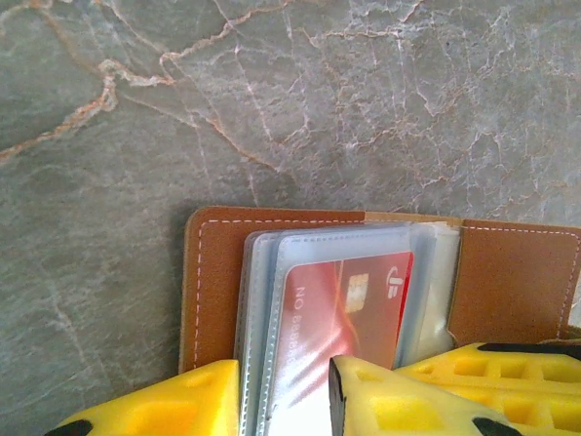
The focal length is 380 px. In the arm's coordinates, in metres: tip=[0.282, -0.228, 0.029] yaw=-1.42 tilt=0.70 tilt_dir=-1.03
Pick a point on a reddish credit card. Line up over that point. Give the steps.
Reddish credit card: at (343, 306)
Spot straight below the gripper: (282, 371)
Error right in the picture ≈ 0.021 m
Error up in the picture ≈ 0.012 m
Picture right, in the arm's axes = (cos(yaw), sin(yaw)) = (cos(-1.42), sin(-1.42)) = (0.150, -0.989)
Picture up, in the arm's axes = (-sin(yaw), cos(yaw)) = (0.989, 0.150)
Move = error right × picture right + error up × picture up = 0.021 × (0.150, -0.989) + 0.012 × (0.989, 0.150) = (0.015, -0.019) m
New position = tip + move = (0.282, -0.228) + (0.015, -0.019) = (0.297, -0.247) m
Length of the move = √(0.015² + (-0.019)²) = 0.024 m
Already lined up (within 0.02 m)? 0.024 ≥ 0.02, so no
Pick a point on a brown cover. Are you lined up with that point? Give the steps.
Brown cover: at (519, 268)
Spot straight below the gripper: (282, 371)
Error right in the picture ≈ 0.103 m
Error up in the picture ≈ 0.010 m
Picture right, in the arm's axes = (cos(yaw), sin(yaw)) = (cos(-1.42), sin(-1.42)) = (0.150, -0.989)
Picture up, in the arm's axes = (-sin(yaw), cos(yaw)) = (0.989, 0.150)
Move = error right × picture right + error up × picture up = 0.103 × (0.150, -0.989) + 0.010 × (0.989, 0.150) = (0.025, -0.100) m
New position = tip + move = (0.282, -0.228) + (0.025, -0.100) = (0.307, -0.328) m
Length of the move = √(0.025² + (-0.100)²) = 0.103 m
Lined up (within 0.02 m)? 0.103 ≥ 0.02, so no
